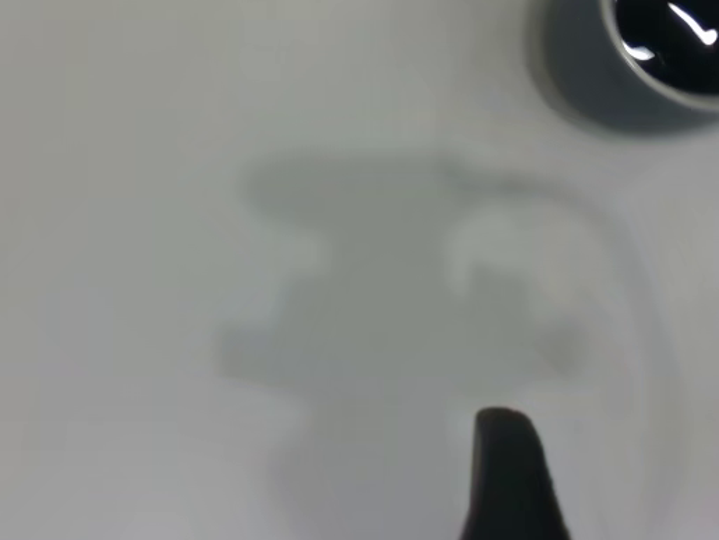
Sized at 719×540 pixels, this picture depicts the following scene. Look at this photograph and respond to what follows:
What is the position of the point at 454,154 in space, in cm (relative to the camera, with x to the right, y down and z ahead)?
(4.2, -5.2, 38.0)

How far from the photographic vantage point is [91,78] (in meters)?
0.384

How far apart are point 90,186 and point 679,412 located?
28.5cm

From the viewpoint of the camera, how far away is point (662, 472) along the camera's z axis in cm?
39.3

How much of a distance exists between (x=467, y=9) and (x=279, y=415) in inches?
7.90

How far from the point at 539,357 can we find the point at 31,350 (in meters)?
0.233

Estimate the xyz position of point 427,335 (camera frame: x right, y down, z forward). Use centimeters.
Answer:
(3.1, 3.0, 39.0)

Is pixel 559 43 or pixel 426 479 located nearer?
pixel 559 43

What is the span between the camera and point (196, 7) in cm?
37.9

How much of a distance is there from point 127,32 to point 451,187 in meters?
0.159

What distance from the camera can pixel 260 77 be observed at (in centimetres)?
38.1

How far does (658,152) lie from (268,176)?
6.78 inches

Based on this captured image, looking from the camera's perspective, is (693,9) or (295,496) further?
(295,496)

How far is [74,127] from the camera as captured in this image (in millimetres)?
386

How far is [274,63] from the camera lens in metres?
0.380

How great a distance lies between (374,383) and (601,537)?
5.01 inches

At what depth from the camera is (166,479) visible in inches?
15.80

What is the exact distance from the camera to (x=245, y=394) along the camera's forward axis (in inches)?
15.57

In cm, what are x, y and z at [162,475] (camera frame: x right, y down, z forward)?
(-9.2, 9.6, 40.1)

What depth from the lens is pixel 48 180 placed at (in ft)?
1.277
